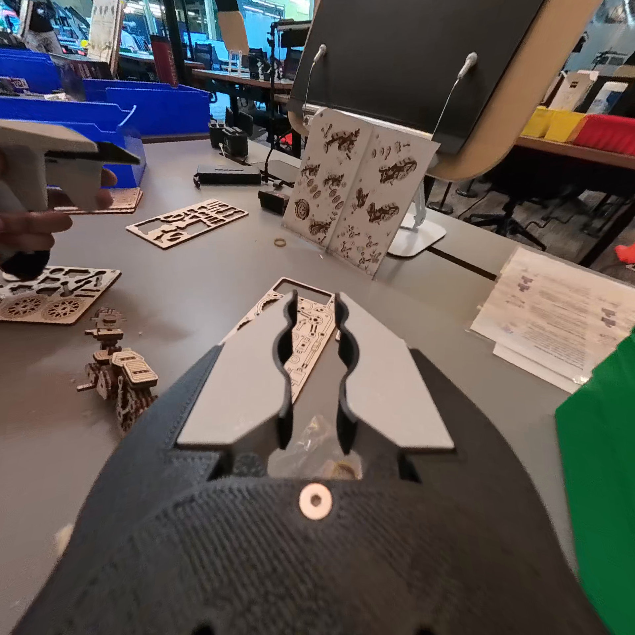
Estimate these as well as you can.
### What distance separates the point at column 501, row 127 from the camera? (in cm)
The depth is 27 centimetres.

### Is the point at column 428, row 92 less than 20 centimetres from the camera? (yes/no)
No

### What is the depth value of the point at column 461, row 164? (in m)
It's about 0.29 metres away.

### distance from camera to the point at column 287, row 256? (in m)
The point at column 287, row 256 sits about 0.38 metres away.

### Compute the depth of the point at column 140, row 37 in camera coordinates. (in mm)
3961 millimetres or so.

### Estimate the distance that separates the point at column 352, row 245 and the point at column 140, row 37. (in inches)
238 inches or so.

